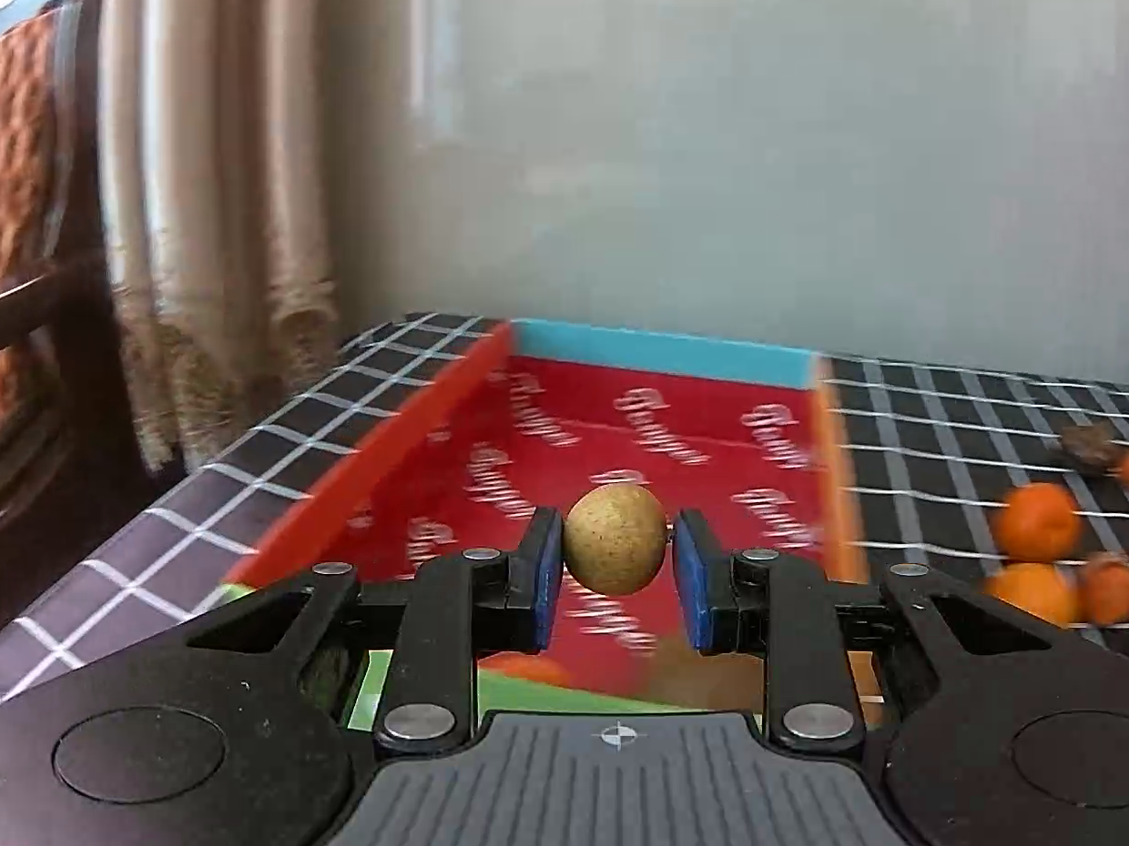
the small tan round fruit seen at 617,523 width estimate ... 20 millimetres
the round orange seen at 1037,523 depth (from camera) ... 252 millimetres
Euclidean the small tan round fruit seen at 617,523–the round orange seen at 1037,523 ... 226 millimetres
